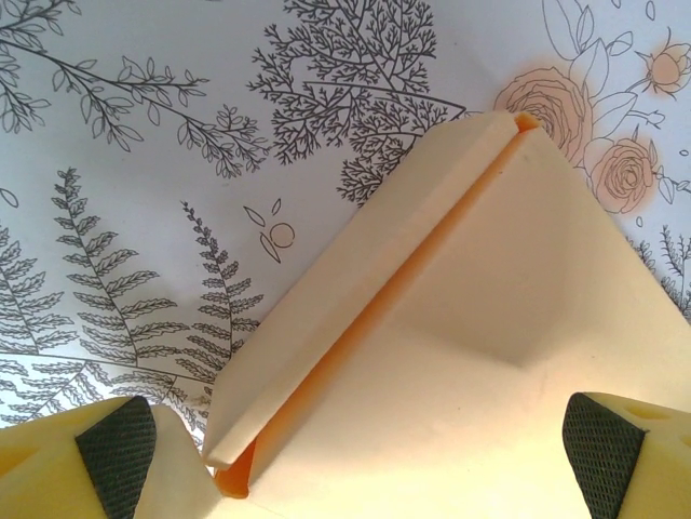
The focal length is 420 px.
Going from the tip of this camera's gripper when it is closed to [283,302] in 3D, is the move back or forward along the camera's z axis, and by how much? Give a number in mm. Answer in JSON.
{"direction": "forward", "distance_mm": 32}

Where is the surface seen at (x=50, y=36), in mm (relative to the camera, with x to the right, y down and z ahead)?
(-70, -52, 97)

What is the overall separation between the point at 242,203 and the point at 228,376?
0.05 m

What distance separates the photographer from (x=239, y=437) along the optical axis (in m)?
0.09

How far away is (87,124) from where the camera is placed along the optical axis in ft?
0.34

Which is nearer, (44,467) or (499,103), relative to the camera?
(44,467)

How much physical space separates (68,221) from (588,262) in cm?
13.2

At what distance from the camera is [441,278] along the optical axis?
0.304ft

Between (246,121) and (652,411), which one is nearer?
(652,411)

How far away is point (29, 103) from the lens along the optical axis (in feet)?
0.33

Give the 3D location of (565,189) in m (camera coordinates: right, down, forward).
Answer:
(0.050, -0.016, 0.096)

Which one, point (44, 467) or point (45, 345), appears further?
point (45, 345)

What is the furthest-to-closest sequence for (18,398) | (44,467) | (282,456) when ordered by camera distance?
(18,398) → (282,456) → (44,467)

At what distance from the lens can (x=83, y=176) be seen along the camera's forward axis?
0.11 meters

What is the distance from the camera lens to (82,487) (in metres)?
0.07

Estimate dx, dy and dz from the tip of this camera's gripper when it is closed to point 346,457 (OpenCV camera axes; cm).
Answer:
(-0.3, 1.2, 0.5)

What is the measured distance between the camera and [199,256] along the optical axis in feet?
0.39

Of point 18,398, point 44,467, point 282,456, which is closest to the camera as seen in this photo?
point 44,467

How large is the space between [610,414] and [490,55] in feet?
0.34

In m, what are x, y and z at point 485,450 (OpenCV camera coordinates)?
(0.036, 0.050, 0.109)

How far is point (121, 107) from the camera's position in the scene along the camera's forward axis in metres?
0.10

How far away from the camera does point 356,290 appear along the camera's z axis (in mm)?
92

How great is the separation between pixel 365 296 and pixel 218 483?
5.6cm

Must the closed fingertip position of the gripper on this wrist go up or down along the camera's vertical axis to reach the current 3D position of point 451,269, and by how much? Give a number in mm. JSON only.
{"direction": "up", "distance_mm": 32}

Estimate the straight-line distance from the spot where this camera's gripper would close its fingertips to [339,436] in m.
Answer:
0.008

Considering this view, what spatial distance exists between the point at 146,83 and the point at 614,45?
0.14m
